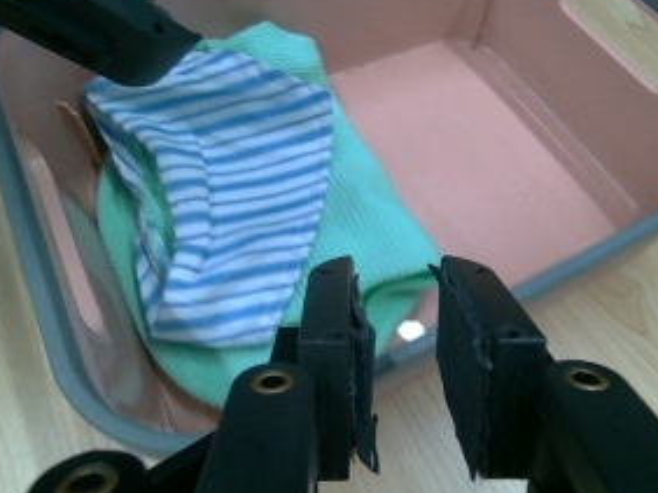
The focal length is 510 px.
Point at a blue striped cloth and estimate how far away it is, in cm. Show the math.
Location: (215, 134)
Edge pixels: (139, 221), (328, 170)
Size in pixels = √((328 - 139)² + (221 - 170)²) = 196 px
True size ≈ 8.5 cm
Depth = focal length · true size / size in pixels = 510 · 8.5 / 196 = 22.1 cm
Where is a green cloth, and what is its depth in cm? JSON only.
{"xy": [369, 230], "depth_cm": 21.8}
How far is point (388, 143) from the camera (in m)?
0.28
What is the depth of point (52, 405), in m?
0.20
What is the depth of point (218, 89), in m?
0.22
